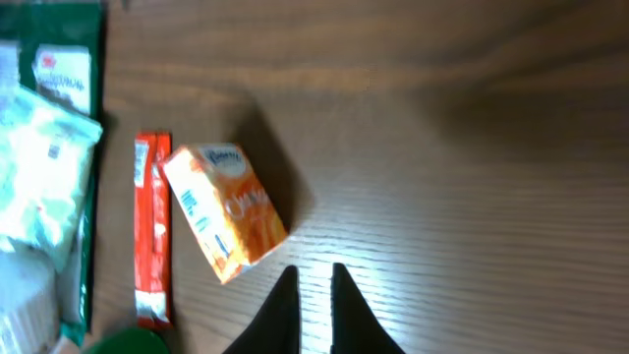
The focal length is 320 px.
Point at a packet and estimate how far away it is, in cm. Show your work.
Position in the image: (234, 221)
Opposite edges: (193, 146), (256, 261)
Size in pixels = sqrt((256 - 193)^2 + (261 - 146)^2) = 131 px
Physical size: about 7.2 cm
Distance = focal length * physical size / size in pixels = 320 * 7.2 / 131 = 17.6 cm
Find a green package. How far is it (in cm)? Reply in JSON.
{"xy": [51, 32], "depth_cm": 26.6}
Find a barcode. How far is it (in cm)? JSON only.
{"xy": [141, 146], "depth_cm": 24.8}
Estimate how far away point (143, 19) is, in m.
0.242
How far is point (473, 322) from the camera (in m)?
0.176
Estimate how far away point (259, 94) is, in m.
0.212
